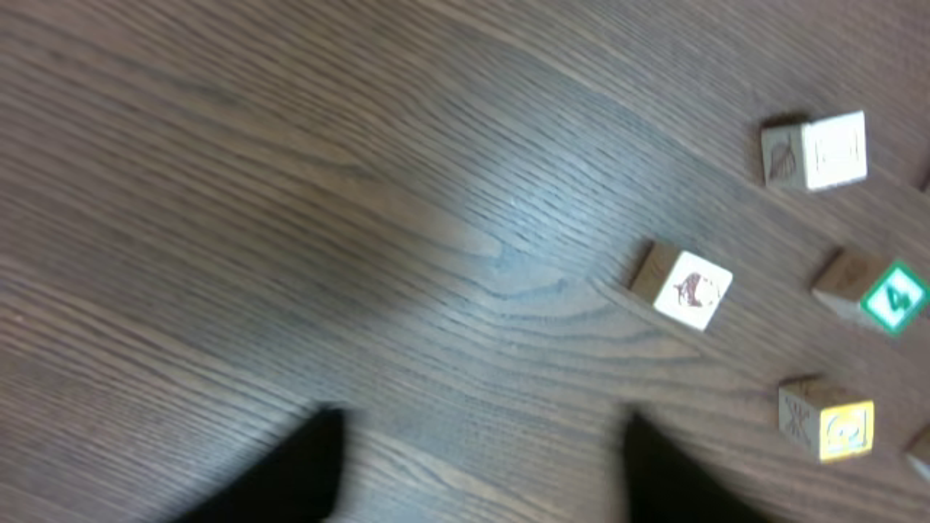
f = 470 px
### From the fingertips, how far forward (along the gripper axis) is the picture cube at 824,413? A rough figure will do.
Around 0.12 metres to go.

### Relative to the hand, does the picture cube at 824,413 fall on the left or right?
That's right.

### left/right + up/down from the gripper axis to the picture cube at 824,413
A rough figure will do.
The gripper should go 0.19 metres right and 0.11 metres down.

